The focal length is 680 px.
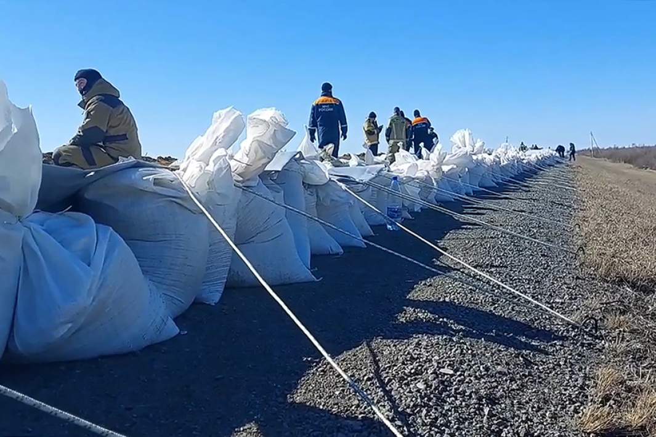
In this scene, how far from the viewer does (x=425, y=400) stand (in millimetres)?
2438

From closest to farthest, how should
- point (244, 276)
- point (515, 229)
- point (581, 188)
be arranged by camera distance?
point (244, 276) → point (515, 229) → point (581, 188)

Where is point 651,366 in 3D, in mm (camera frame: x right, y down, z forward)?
(1375, 629, 2891)

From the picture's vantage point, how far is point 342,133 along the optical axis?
1000cm

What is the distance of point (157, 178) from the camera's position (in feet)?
11.0

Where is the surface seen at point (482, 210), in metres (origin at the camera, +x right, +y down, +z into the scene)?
(2.14, -0.12, 9.45)

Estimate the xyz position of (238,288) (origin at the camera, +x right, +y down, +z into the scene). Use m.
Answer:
(-0.52, 0.40, 3.93)

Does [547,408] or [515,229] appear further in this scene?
[515,229]

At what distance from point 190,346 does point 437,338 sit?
112 cm

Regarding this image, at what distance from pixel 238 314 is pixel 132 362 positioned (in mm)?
840

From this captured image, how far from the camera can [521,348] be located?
312 cm

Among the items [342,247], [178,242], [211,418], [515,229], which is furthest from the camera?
[515,229]

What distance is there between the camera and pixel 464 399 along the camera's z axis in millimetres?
2479

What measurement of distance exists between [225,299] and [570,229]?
513 cm

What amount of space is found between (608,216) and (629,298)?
492 cm

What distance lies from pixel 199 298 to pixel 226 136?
90cm

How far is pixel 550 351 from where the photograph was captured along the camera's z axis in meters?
3.09

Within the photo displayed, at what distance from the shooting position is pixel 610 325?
350 cm

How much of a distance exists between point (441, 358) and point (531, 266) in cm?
247

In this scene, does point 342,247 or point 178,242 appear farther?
point 342,247

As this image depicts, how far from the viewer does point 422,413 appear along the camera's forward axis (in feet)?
7.68

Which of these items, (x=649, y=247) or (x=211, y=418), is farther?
(x=649, y=247)

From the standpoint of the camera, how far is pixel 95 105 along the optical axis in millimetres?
4582
